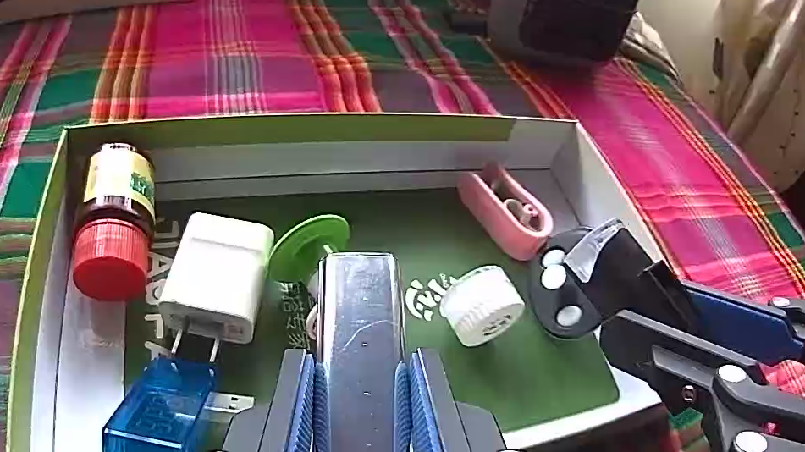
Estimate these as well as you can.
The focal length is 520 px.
Which is it in the photo: is the white round cap at 482,304 to the left or to the right of the white charger? Return JSON.
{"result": "right"}
Is the white round cap at 482,304 narrow enough to fit in a gripper that opens to 42 mm? Return JSON.
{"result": true}
